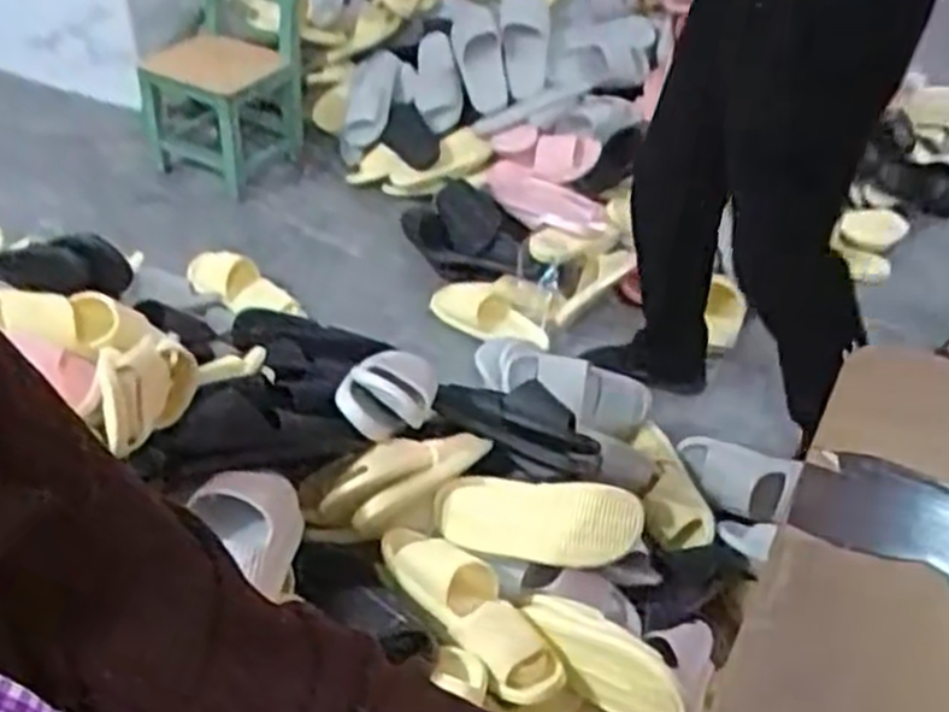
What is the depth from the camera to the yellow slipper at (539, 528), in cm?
126.2
